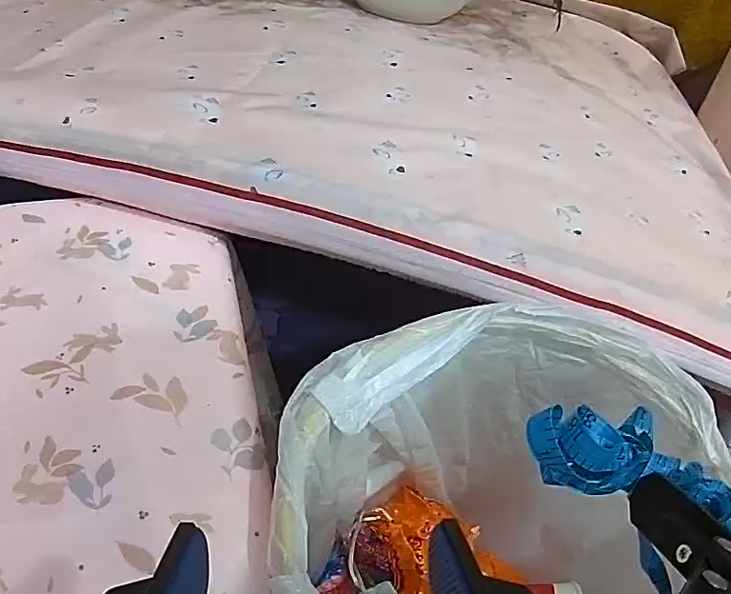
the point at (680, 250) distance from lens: 39.2 centimeters
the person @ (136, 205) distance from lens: person not found
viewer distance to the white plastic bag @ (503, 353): 32.8 centimeters
